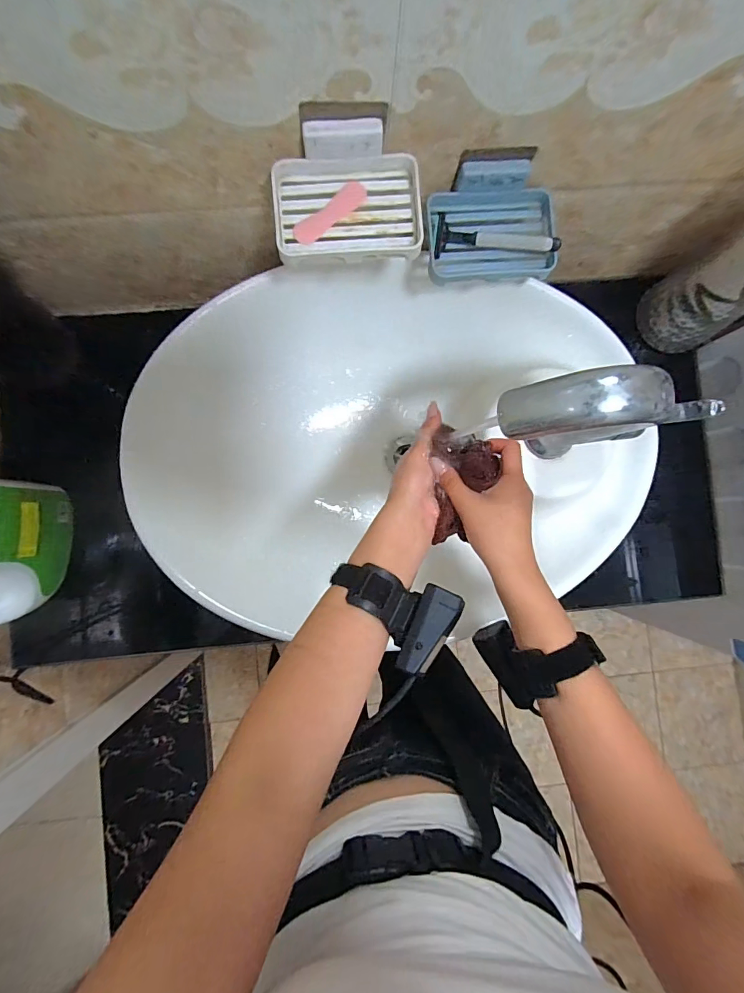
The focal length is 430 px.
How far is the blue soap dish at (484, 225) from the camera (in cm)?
42.6
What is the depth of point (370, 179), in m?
0.346
